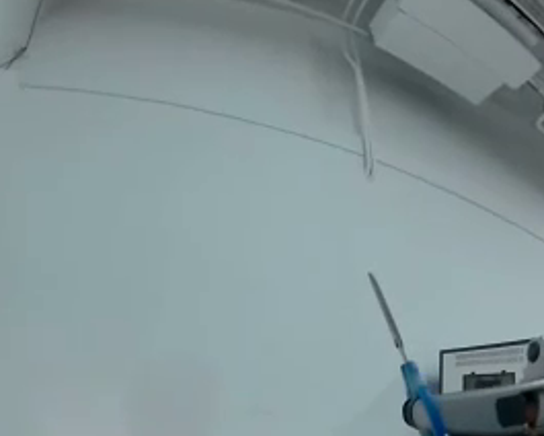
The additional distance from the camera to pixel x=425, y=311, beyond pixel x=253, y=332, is twenty-nine centimetres.
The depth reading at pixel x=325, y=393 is ninety-five centimetres.
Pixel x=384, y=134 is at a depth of one hundred seventy-one centimetres.
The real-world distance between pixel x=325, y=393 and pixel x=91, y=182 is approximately one hundred thirteen centimetres.
